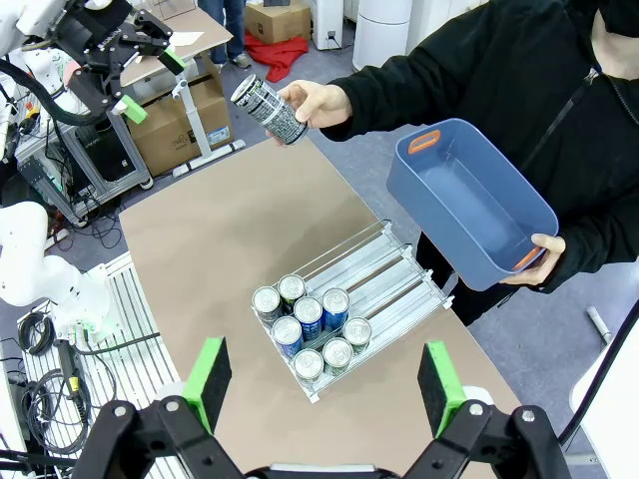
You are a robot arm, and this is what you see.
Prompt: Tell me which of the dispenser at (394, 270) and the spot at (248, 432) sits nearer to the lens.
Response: the spot at (248, 432)

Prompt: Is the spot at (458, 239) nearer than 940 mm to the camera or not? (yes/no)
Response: yes

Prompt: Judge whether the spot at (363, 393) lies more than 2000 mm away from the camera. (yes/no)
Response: no

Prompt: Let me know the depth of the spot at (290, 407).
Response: 680 mm

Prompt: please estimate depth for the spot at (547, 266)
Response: 502 mm

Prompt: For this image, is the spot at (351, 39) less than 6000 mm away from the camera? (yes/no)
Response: yes

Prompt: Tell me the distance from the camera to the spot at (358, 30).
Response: 2178 mm

